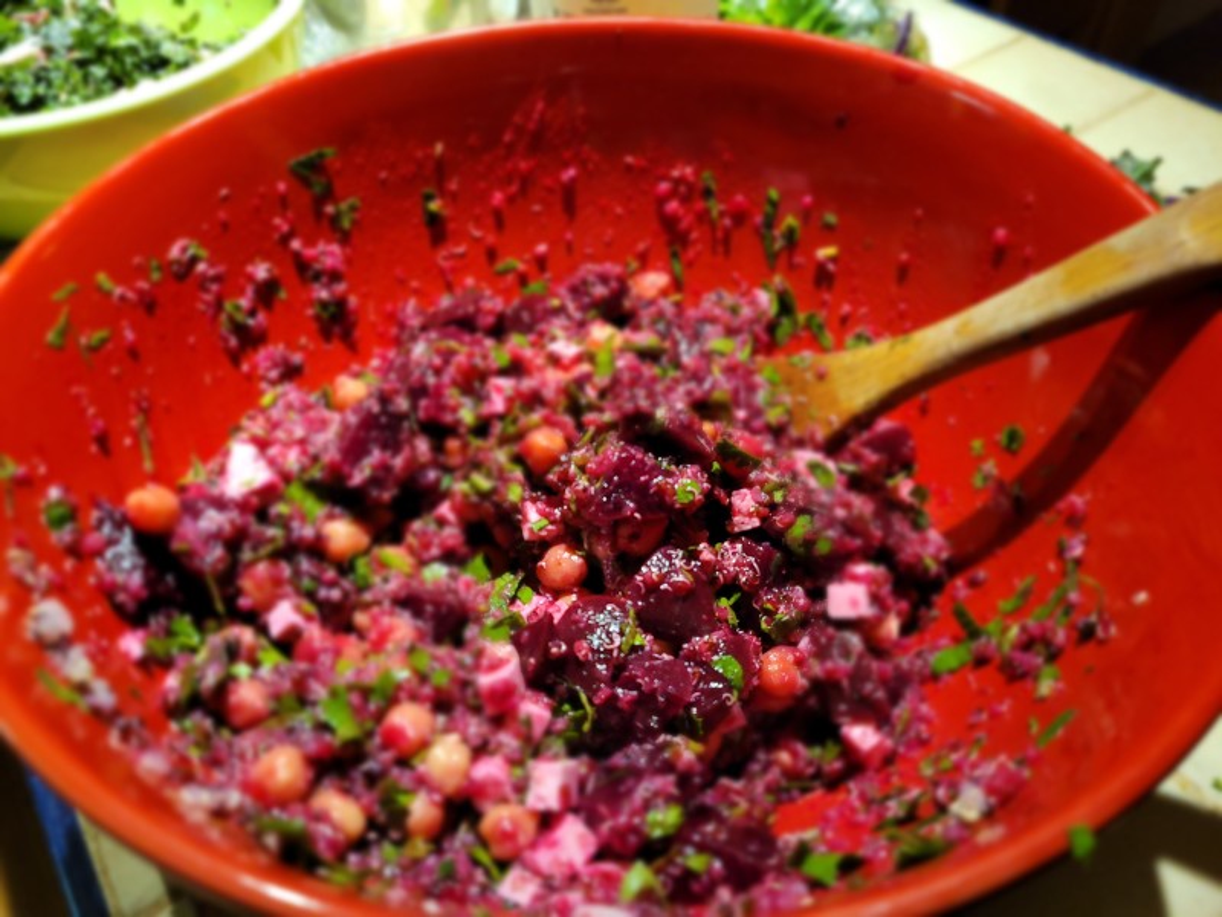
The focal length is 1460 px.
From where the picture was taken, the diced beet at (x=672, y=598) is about 28.6 cm away.
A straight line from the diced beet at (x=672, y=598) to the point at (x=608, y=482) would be 2.6 cm long.
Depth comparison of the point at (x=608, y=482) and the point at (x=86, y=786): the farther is the point at (x=86, y=786).
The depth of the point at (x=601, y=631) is 29.3 cm.
